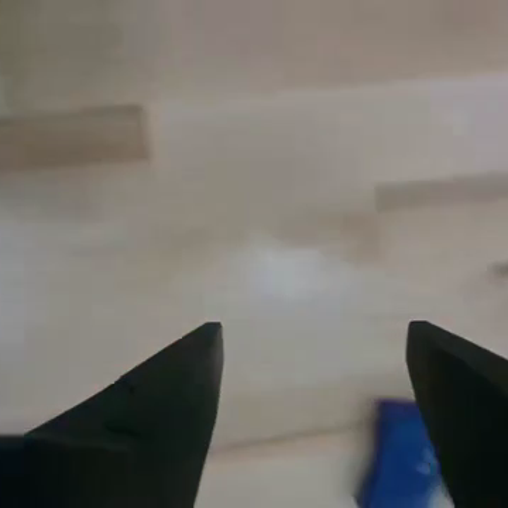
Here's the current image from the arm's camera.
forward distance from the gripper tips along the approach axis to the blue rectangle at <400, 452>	7.6cm.
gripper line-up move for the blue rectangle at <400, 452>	4.9cm right, 10.6cm down.
